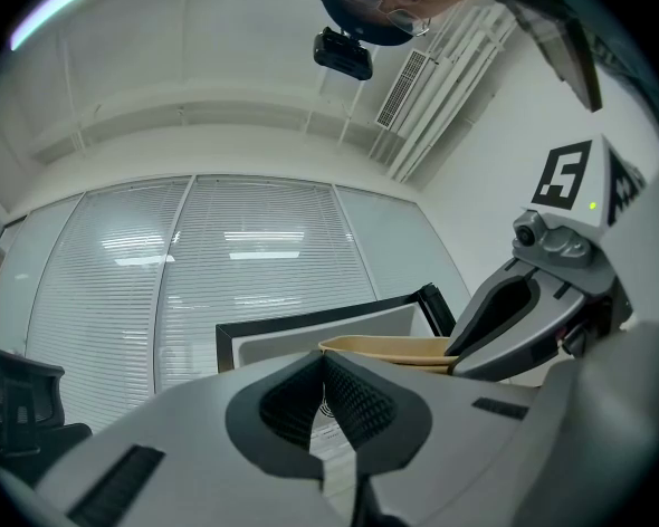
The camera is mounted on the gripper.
Of the pair the spot at pixel [289, 313] and the spot at pixel [306, 231], the one farther out is the spot at pixel [306, 231].
Of the pair the spot at pixel [441, 143] and the spot at pixel [196, 203], the one farther out is the spot at pixel [441, 143].
Of the pair the spot at pixel [265, 140] and the spot at pixel [246, 243], the one farther out is the spot at pixel [265, 140].
